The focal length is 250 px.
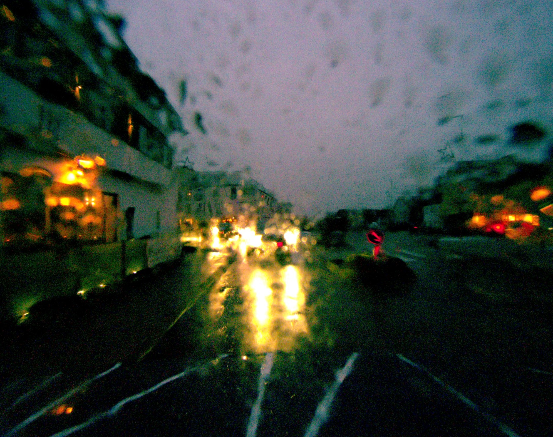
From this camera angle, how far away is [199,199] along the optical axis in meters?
53.6

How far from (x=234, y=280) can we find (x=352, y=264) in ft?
11.5

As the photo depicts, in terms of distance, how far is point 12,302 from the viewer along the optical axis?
3.16 m

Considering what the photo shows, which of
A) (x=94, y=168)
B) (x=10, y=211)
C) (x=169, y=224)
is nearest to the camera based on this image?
(x=10, y=211)

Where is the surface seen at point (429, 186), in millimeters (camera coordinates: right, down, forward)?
(35224, -7238, 59496)

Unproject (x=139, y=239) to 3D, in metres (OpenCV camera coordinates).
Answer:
(-6.00, 0.91, 10.88)

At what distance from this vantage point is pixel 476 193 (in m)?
39.8

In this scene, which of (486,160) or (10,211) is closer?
(10,211)

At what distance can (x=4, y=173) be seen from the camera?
5134 mm

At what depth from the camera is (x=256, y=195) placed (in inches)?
2048

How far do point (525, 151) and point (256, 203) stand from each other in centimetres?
4310

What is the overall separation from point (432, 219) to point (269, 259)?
59.4 metres

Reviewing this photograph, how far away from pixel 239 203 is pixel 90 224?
44.2m

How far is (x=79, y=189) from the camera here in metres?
7.33

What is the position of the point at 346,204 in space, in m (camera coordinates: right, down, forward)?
(2.03, -0.39, 7.41)

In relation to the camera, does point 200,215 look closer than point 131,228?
No

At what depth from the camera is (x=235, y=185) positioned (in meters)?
52.3

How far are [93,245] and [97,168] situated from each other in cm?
275

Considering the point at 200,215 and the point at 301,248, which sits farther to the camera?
the point at 200,215

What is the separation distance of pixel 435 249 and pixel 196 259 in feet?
41.2

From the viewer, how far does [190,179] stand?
57624mm

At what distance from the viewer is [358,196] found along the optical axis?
23.8ft

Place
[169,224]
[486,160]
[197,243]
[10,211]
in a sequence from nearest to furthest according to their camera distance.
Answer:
[10,211]
[169,224]
[197,243]
[486,160]
